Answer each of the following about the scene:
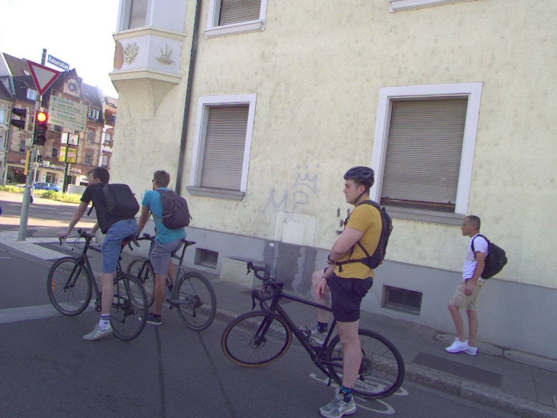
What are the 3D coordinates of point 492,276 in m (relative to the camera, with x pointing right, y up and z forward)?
(2.61, -0.79, 5.03)

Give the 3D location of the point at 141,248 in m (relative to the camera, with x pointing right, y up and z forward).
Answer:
(-1.64, -0.45, 4.83)

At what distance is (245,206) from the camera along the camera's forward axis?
26.6 feet

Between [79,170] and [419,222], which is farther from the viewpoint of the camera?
[79,170]

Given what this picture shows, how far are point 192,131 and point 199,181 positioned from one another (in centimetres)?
107

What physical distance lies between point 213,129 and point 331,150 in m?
2.91

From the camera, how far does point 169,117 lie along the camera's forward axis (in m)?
9.33

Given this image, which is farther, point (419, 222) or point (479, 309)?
point (419, 222)

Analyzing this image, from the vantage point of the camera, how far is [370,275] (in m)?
3.29

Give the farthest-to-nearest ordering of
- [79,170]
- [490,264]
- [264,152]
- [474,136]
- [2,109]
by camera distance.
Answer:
1. [79,170]
2. [2,109]
3. [264,152]
4. [474,136]
5. [490,264]

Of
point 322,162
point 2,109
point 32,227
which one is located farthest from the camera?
point 2,109

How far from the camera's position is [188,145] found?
8.99 m

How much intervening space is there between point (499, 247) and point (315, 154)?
11.3ft

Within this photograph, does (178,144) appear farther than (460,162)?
Yes

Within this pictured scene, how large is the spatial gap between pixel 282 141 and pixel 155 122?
3.49m

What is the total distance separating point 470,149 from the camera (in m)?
6.15

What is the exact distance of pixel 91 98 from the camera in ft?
218

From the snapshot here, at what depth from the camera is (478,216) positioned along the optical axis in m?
6.05

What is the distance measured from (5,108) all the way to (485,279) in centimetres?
6319

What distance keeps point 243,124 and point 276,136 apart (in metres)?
0.94

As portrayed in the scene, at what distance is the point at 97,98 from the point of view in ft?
223

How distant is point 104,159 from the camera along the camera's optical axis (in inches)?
2634

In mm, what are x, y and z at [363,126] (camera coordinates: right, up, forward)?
(1433, 1354, 7004)
